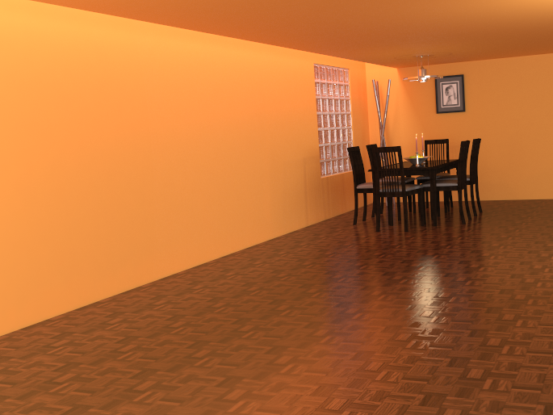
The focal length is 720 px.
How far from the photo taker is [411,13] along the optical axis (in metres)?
4.64

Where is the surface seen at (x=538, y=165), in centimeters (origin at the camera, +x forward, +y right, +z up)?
(836, 313, 51)

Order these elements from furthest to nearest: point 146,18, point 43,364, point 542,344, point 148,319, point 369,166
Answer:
point 369,166 → point 146,18 → point 148,319 → point 43,364 → point 542,344

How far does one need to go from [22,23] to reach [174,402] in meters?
2.48

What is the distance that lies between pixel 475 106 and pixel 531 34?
2476 mm

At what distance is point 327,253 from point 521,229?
1.82 meters

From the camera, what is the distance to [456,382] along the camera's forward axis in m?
2.69

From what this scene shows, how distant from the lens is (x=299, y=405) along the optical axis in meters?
2.60

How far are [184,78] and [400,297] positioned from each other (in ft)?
8.27

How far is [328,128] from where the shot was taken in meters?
8.12

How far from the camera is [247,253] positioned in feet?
19.9

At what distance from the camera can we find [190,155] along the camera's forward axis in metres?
5.59

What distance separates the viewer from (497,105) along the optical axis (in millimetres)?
8494

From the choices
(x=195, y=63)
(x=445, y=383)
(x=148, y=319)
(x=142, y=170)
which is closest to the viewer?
(x=445, y=383)

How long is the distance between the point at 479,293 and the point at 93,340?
2119mm

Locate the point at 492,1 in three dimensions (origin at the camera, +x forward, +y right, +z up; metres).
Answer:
(4.33, 1.34, 1.28)

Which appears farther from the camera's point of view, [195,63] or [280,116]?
[280,116]

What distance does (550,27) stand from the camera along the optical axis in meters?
5.74

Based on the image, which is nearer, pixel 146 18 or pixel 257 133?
pixel 146 18

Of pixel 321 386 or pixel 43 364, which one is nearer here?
pixel 321 386

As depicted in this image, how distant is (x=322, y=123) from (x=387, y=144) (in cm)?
155

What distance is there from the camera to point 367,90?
922 cm

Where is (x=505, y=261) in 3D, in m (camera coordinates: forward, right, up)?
(4.86, 1.59, -0.38)
